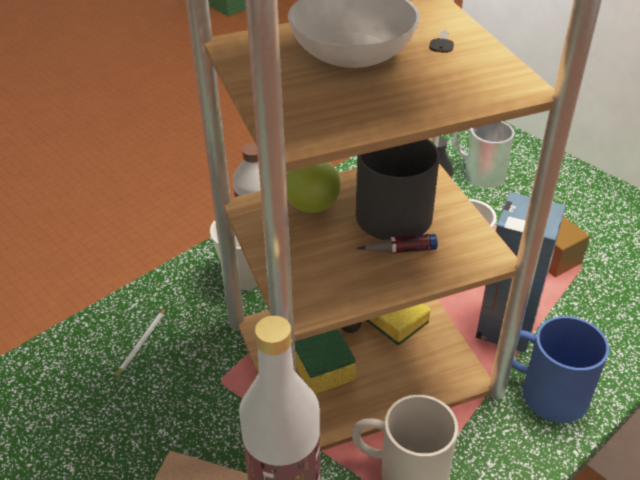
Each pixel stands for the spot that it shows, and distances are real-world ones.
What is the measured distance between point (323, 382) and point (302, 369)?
1.24 inches

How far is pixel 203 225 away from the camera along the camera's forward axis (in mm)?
2333

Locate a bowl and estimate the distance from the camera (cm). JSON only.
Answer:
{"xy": [353, 29], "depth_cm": 77.2}

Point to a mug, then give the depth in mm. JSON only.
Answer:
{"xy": [416, 434], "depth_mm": 898}

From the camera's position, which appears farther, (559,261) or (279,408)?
(559,261)

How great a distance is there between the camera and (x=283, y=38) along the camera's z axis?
0.77m

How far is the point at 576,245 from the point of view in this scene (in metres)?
1.10

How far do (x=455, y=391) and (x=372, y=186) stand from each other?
1.003 ft

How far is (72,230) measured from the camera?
2.32 m

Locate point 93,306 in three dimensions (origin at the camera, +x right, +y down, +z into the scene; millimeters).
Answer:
(-320, 94, 1089)

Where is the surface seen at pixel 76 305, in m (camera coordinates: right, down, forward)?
(-0.661, 0.178, 2.092)

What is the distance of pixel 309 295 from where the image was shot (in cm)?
79.8

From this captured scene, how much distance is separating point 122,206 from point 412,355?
1.60 meters

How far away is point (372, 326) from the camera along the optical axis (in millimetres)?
1043

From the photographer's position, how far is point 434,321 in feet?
3.44

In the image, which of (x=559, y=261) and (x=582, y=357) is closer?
(x=582, y=357)

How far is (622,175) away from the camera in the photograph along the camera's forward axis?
128.6 cm

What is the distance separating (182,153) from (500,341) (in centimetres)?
188.5
